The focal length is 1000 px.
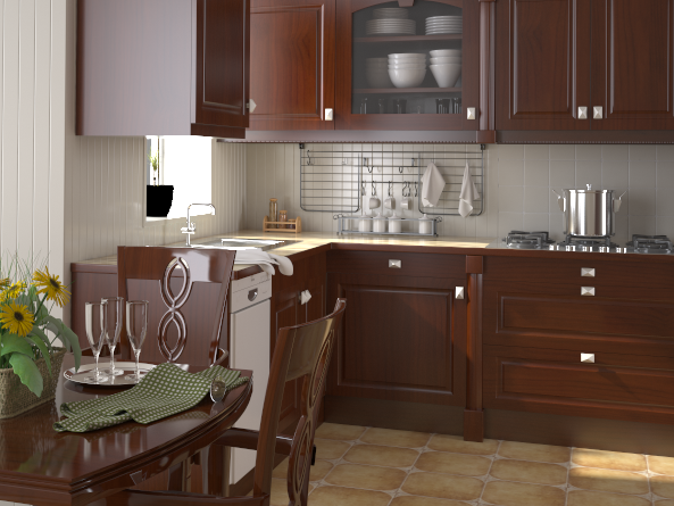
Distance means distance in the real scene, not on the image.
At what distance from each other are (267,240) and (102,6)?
56.4 inches

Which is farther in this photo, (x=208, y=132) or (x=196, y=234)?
(x=196, y=234)

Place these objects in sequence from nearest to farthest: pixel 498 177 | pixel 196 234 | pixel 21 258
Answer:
pixel 21 258 < pixel 196 234 < pixel 498 177

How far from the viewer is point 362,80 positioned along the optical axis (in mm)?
4534

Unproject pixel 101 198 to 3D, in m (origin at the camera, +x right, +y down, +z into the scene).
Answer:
(-0.87, -0.20, 3.65)

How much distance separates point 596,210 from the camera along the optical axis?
14.5 ft

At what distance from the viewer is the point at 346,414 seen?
4.59 meters

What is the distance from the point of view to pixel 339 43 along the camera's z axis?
454 cm

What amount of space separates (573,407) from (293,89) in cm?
182

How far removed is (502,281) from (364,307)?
609mm

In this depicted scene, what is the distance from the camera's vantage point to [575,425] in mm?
4346

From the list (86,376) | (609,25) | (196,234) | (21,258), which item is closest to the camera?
(86,376)

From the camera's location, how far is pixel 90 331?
6.23ft

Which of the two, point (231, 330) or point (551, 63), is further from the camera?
point (551, 63)

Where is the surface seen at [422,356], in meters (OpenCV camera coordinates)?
(0.36, 0.44, 4.46)

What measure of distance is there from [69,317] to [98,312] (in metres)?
1.65

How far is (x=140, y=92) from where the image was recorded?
3.35 meters

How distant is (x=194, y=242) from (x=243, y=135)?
64cm

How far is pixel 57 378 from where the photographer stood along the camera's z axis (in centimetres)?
177

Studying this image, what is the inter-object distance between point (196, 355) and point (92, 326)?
148 centimetres

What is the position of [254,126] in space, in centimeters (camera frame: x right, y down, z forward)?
(-39, -59, 468)

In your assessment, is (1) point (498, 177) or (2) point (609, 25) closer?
(2) point (609, 25)

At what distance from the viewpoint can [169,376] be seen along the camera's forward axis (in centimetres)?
181
